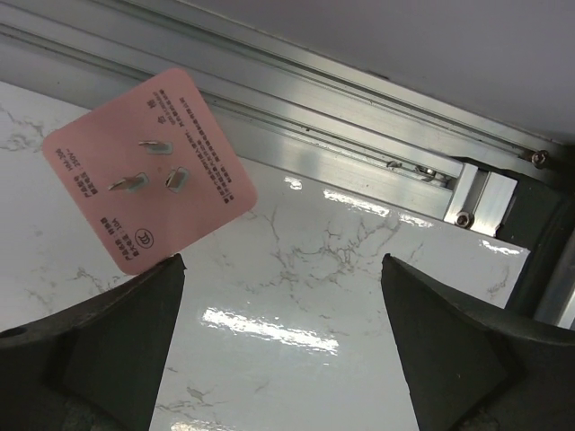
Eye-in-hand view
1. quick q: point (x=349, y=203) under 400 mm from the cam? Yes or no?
Yes.
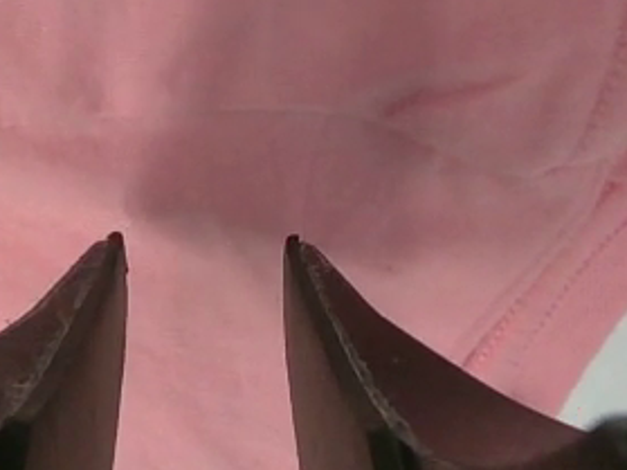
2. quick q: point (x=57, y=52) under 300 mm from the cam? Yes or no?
Yes.
